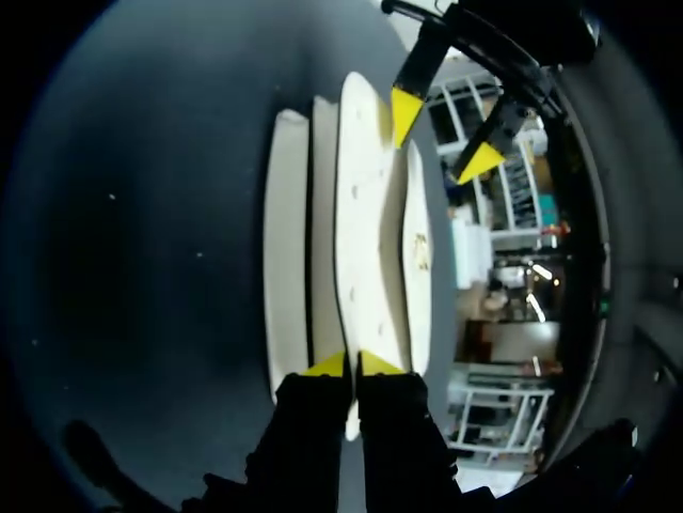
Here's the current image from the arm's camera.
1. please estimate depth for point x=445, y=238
approx. 447 millimetres
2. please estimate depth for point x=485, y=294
approx. 3895 millimetres
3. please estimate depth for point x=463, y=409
approx. 2750 millimetres
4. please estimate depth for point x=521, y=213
approx. 2027 millimetres
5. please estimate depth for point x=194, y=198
approx. 89 millimetres
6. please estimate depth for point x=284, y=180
approx. 132 millimetres
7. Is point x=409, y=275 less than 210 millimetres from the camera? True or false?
true
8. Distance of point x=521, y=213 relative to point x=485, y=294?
approx. 2302 millimetres
